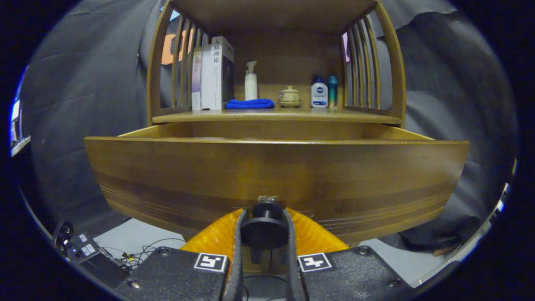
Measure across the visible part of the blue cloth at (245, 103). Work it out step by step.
Physical size ≈ 14.1 cm
Edges: (226, 103), (274, 103)
Size in the image = 274 − 226 = 48 px
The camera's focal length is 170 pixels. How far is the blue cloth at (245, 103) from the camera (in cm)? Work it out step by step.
Distance from the camera = focal length × physical size / size in the image = 170 × 14.1 / 48 = 49.9 cm
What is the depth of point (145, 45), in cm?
81.9
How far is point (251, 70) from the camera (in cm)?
57.2
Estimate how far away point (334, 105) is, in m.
0.598
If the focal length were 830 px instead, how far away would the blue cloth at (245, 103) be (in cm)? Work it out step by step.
Distance from the camera = focal length × physical size / size in the image = 830 × 14.1 / 48 = 243.8 cm
